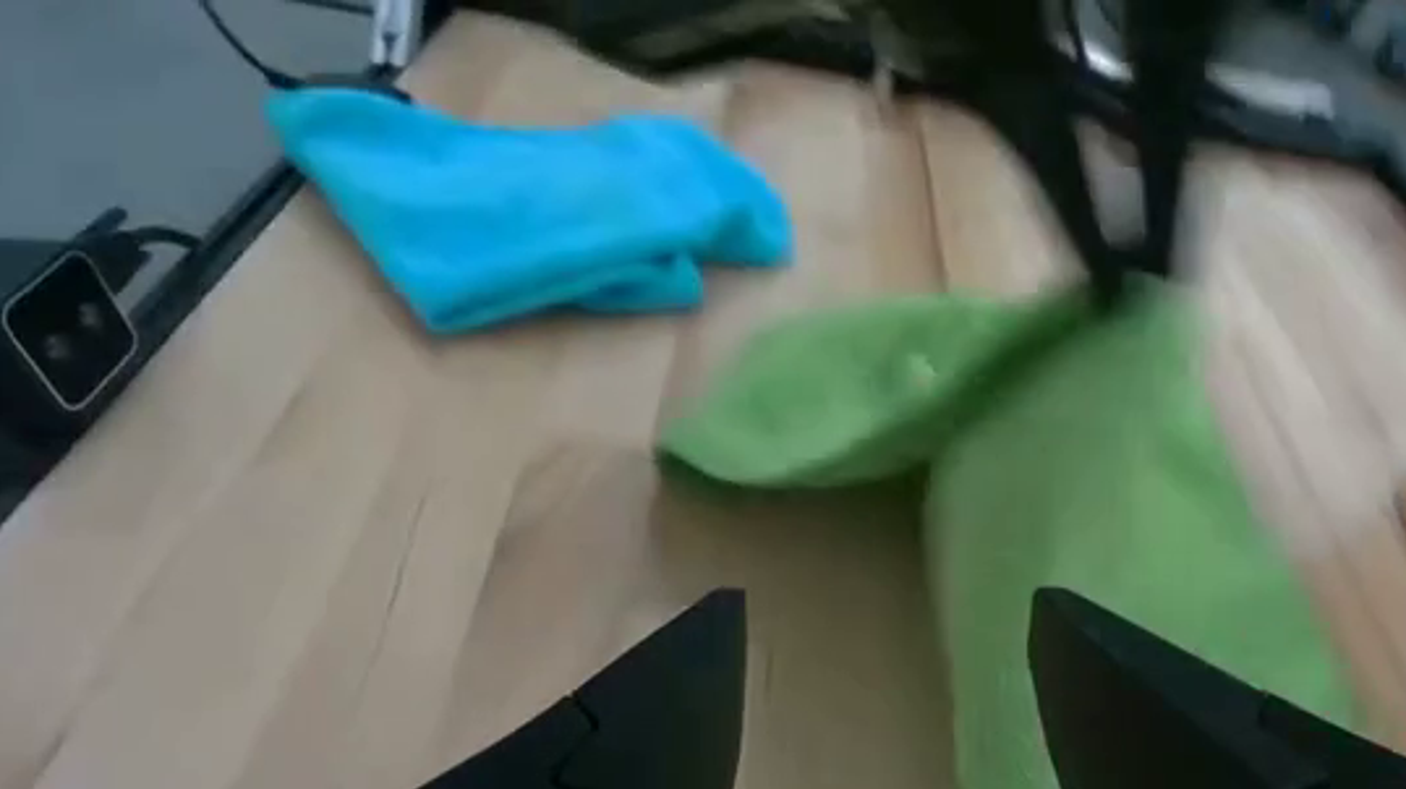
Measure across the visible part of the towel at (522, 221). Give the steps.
True size ≈ 21.5 cm
Edges: (332, 206), (791, 244)
Size in the image = √((791 − 332)² + (244 − 206)²) = 461 px
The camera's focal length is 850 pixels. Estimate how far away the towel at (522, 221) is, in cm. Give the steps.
Depth = focal length × true size ÷ size in the image = 850 × 21.5 ÷ 461 = 39.6 cm
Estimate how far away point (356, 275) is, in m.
0.383
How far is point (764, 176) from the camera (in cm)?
51.2
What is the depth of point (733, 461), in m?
0.324
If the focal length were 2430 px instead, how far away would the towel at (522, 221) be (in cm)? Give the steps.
Depth = focal length × true size ÷ size in the image = 2430 × 21.5 ÷ 461 = 113.3 cm
